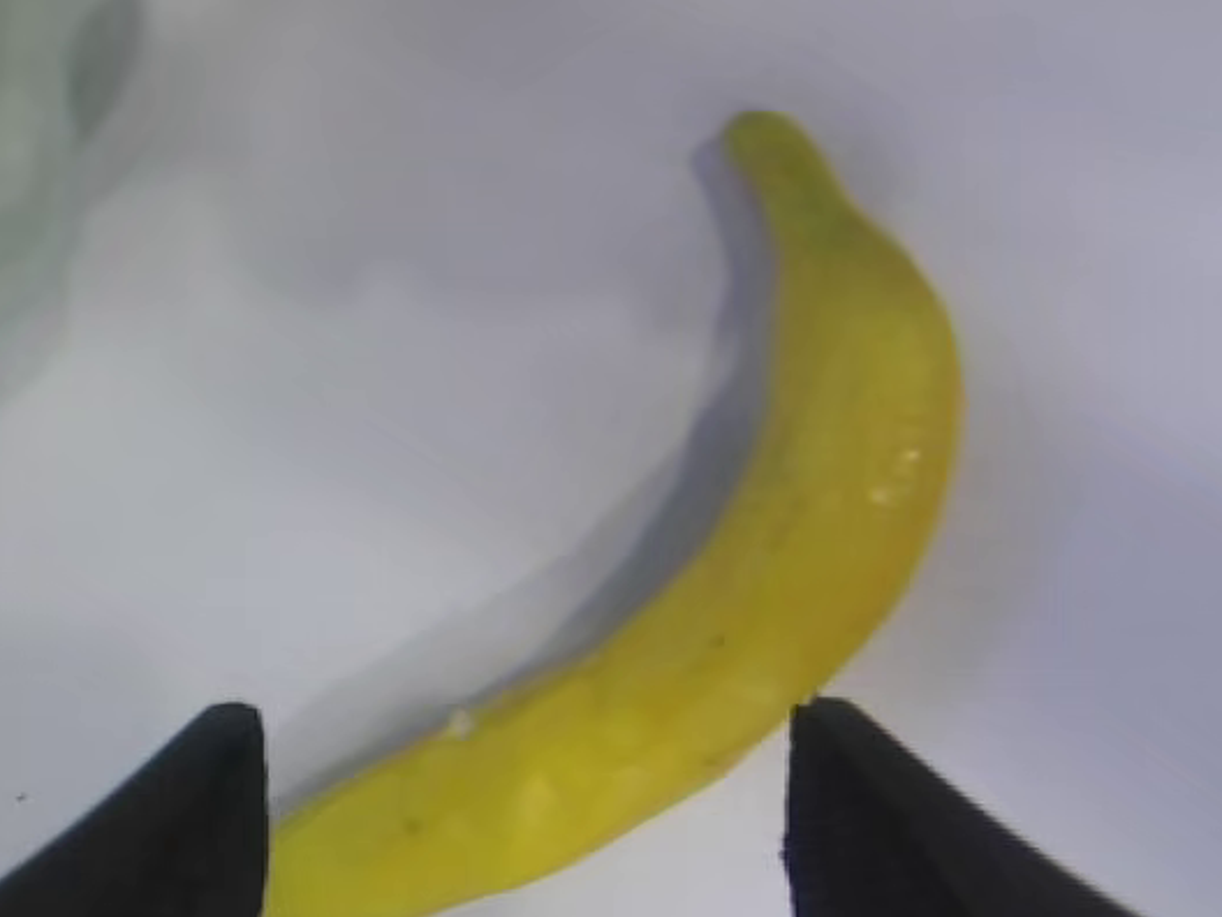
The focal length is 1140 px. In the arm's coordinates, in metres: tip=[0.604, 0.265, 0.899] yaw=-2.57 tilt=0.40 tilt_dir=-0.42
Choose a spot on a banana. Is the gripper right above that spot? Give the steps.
Banana: at (577, 756)
Where the gripper would land: (632, 629)
Offset right in the image ≈ -0.009 m
Offset up in the image ≈ -0.023 m
Image right, in the arm's axes = (cos(yaw), sin(yaw)) = (cos(-2.57), sin(-2.57)) = (-0.841, -0.541)
Image up, in the arm's axes = (-sin(yaw), cos(yaw)) = (0.541, -0.841)
Move = offset right × image right + offset up × image up = -0.009 × (-0.841, -0.541) + (-0.023) × (0.541, -0.841) = (-0.005, 0.024) m
New position = tip + move = (0.604, 0.265) + (-0.005, 0.024) = (0.599, 0.289) m
Length of the move = √((-0.005)² + 0.024²) = 0.025 m
Lined up (within 0.02 m)? 0.025 ≥ 0.02, so no
